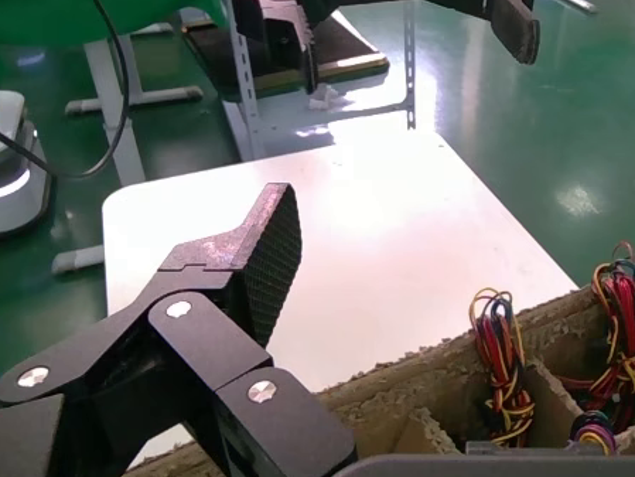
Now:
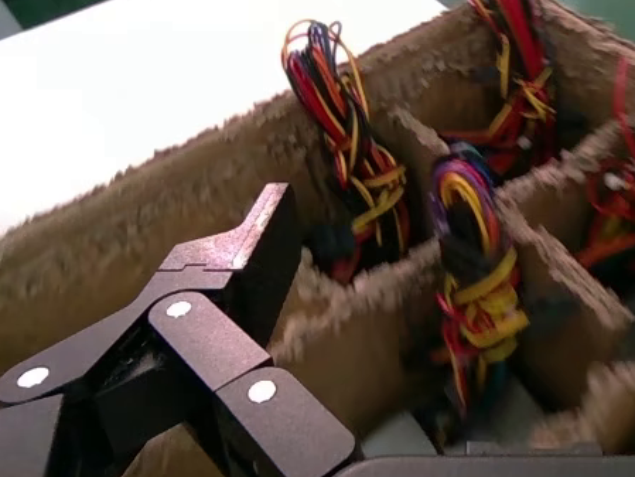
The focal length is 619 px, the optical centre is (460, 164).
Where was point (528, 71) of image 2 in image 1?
[629, 349]
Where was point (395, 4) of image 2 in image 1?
[484, 218]
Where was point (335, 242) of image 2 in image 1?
hidden
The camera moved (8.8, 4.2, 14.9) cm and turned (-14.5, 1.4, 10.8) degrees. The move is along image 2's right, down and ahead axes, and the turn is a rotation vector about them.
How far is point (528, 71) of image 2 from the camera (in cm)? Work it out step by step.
Match in image 1: (629, 349)
Lens distortion: small
With the camera's turn undone = (629, 349) rotated by (14.5, -1.4, -10.8) degrees = (623, 156)
Shift in x = 623 - 528 = 95 px
Pixels from centre = 623 - 460 = 163 px
Depth = (focal length * move right - pixels from centre * move ahead) / shift = (619 * 8.8 - 163 * 14.9) / 95 = (5447.2 - 2428.7) / 95 = 3018.5 / 95 = 31.8 cm
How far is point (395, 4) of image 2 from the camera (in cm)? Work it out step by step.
Match in image 1: (484, 218)
Lens distortion: small
With the camera's turn undone = (484, 218) rotated by (14.5, -1.4, -10.8) degrees = (464, 57)
Shift in x = 464 - 395 = 69 px
Pixels from centre = 464 - 460 = 4 px
Depth = (focal length * move right - pixels from centre * move ahead) / shift = (619 * 8.8 - 4 * 14.9) / 69 = (5447.2 - 59.6) / 69 = 5387.6 / 69 = 78.1 cm
